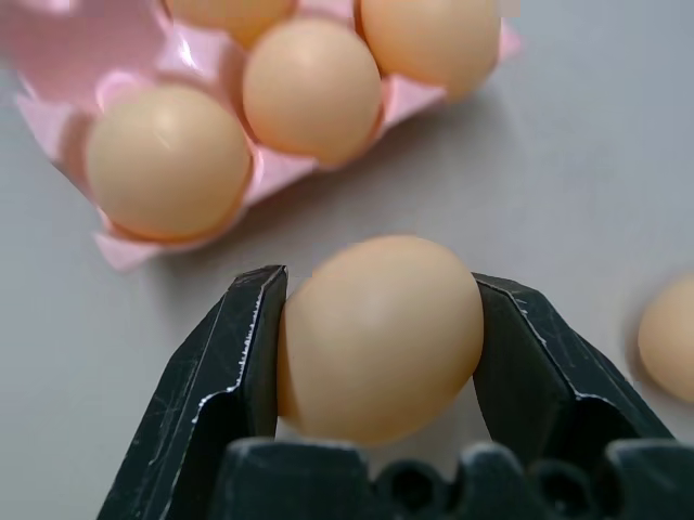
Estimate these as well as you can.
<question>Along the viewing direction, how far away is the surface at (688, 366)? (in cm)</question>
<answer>11.3 centimetres</answer>
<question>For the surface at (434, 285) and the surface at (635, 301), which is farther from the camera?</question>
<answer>the surface at (635, 301)</answer>
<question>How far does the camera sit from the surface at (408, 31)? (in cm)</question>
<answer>12.2 centimetres</answer>
